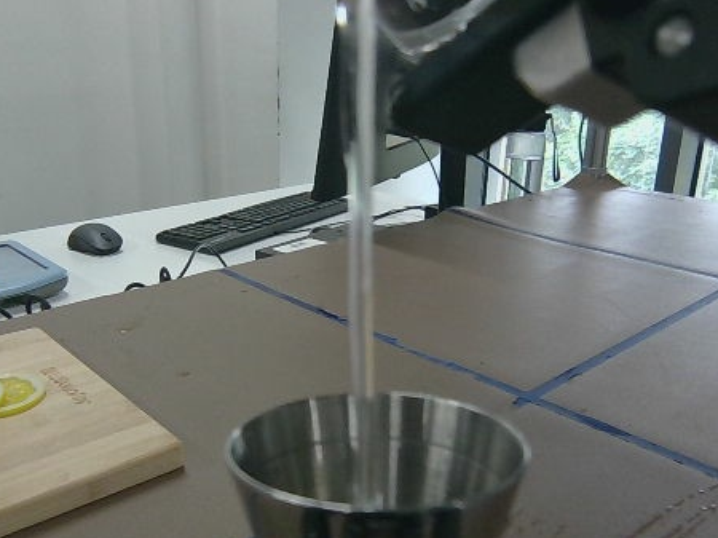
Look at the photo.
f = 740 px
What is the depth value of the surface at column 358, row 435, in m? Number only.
0.197
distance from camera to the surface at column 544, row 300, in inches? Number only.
29.5
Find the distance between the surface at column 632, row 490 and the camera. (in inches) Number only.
17.2
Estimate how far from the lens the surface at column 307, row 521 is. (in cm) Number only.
14.6
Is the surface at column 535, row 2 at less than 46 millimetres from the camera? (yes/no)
No
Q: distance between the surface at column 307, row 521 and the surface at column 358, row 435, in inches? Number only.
2.1
